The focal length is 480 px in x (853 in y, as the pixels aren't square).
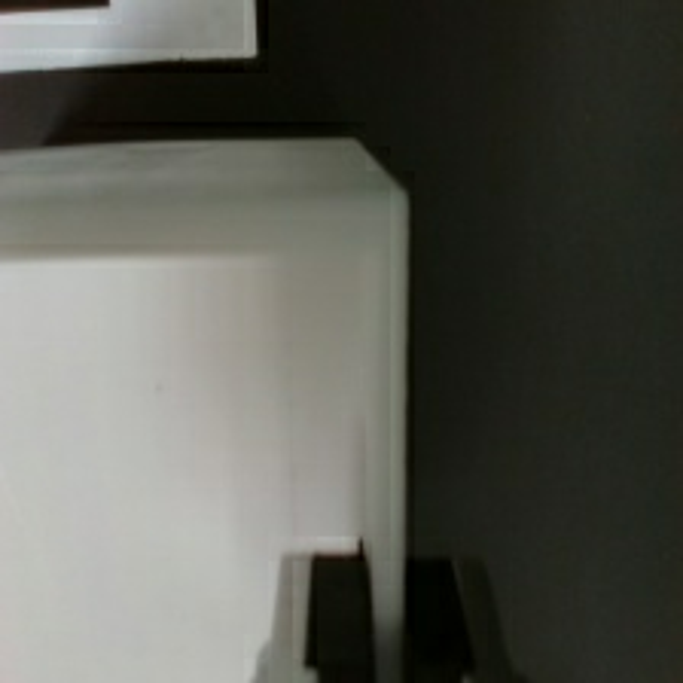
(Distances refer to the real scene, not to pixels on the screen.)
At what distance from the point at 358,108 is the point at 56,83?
10.6 cm

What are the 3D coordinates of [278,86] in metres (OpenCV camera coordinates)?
(-0.024, -0.050, 0.173)

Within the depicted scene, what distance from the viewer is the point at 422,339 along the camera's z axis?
18.8 cm

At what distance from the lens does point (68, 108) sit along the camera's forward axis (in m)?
0.17

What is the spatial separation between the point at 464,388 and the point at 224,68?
4.47 inches

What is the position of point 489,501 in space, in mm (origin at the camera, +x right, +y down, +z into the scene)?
(59, 38, 199)

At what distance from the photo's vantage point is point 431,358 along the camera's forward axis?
0.19 m

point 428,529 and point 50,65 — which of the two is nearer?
point 50,65

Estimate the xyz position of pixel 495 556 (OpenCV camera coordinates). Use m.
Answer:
(0.063, 0.052, 0.203)

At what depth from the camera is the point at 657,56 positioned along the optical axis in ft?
0.58

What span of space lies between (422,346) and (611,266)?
7.5cm

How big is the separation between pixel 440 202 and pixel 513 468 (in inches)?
2.73

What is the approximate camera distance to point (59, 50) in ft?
0.55

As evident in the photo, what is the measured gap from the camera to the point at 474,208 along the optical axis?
0.18 metres

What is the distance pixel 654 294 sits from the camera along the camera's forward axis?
0.19 metres

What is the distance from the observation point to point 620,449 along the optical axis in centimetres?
19.9

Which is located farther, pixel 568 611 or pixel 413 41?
pixel 568 611

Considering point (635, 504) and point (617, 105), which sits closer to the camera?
point (617, 105)

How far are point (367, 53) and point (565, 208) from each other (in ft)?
0.27

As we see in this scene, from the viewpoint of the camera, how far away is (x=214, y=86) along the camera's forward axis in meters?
0.17
